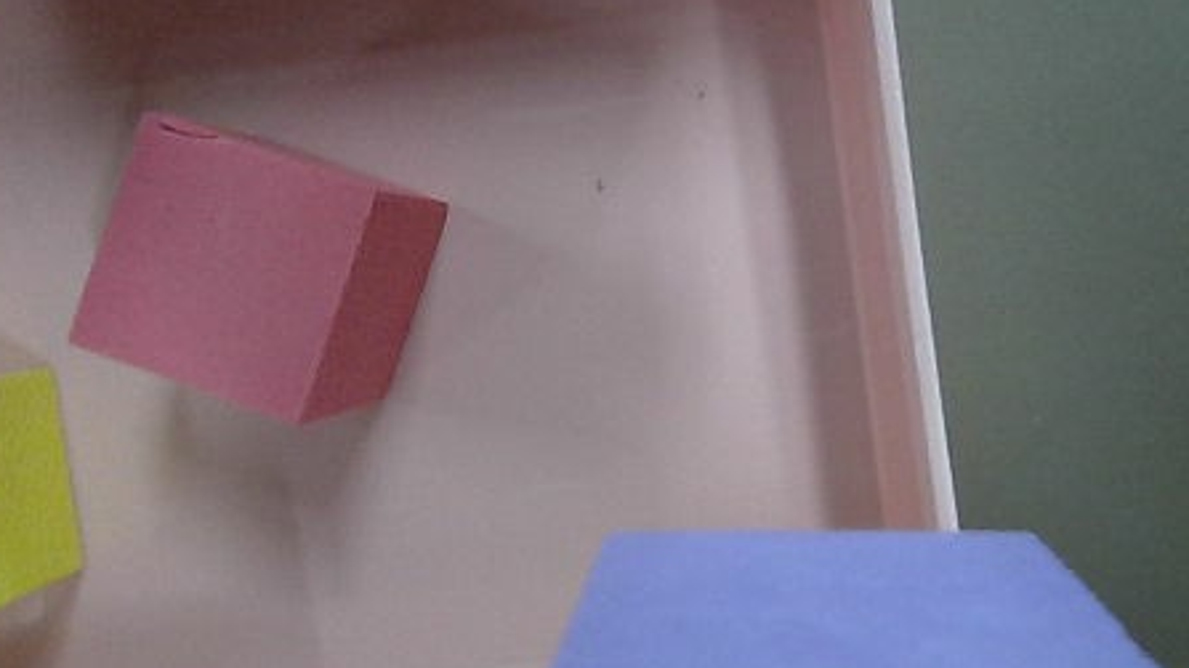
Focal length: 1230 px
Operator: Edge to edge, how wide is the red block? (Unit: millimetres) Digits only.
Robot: 81
